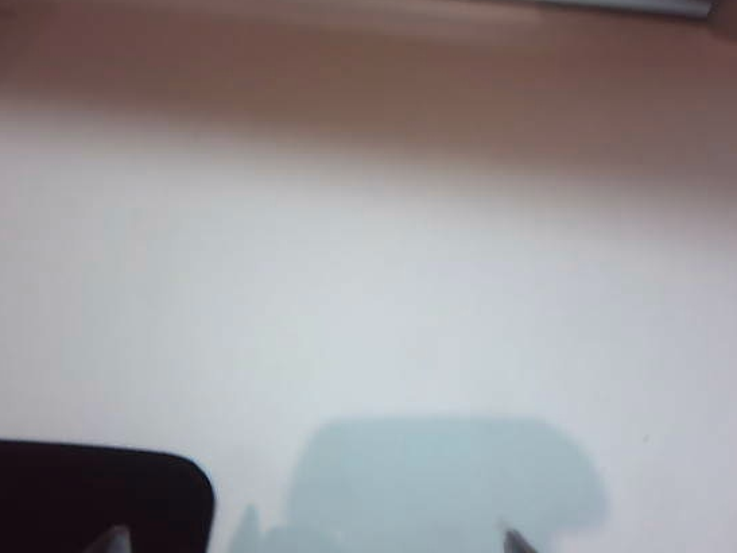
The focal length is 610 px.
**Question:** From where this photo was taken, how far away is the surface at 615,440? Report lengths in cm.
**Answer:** The surface at 615,440 sits about 17.5 cm away.

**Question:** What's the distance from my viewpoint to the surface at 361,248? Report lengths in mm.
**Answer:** The surface at 361,248 sits about 215 mm away.

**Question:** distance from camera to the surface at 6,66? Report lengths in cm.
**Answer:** I'd say 27.7 cm.

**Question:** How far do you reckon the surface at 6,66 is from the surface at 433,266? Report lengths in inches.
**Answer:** It's about 8.5 in.

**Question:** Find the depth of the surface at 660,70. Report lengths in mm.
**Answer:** Close to 257 mm.

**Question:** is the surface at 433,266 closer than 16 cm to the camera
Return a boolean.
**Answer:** false

